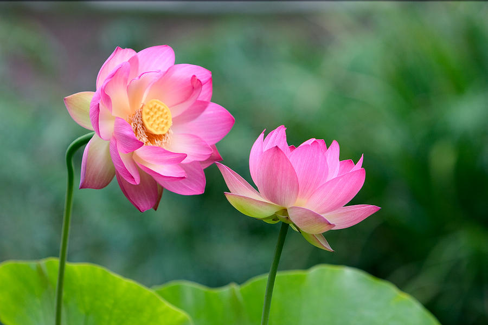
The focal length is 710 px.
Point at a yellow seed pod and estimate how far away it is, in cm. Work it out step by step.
Position in the image: (156, 117)
Endpoints: (150, 100), (163, 134)
Span in the image = √((163 − 150)² + (134 − 100)²) = 36 px
Actual span ≈ 3.9 cm
Depth = focal length × actual span ÷ span in the image = 710 × 3.9 ÷ 36 = 76.9 cm
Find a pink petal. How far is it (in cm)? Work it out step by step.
Position in the image: (204, 122)
Endpoints: (173, 121), (233, 122)
Span in the image = √((233 − 173)² + (122 − 121)²) = 60 px
Actual span ≈ 6.6 cm
Depth = focal length × actual span ÷ span in the image = 710 × 6.6 ÷ 60 = 78.1 cm
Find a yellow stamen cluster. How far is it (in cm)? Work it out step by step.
Position in the image: (152, 123)
Endpoints: (147, 102), (158, 146)
Span in the image = √((158 − 147)² + (146 − 102)²) = 45 px
Actual span ≈ 4.9 cm
Depth = focal length × actual span ÷ span in the image = 710 × 4.9 ÷ 45 = 77.3 cm
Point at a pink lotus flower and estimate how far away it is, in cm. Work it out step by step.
Position in the image: (149, 126)
Endpoints: (144, 50), (155, 207)
Span in the image = √((155 − 144)² + (207 − 50)²) = 157 px
Actual span ≈ 16.7 cm
Depth = focal length × actual span ÷ span in the image = 710 × 16.7 ÷ 157 = 75.5 cm
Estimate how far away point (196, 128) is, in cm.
78.2
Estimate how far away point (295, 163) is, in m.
0.690
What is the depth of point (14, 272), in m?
0.920
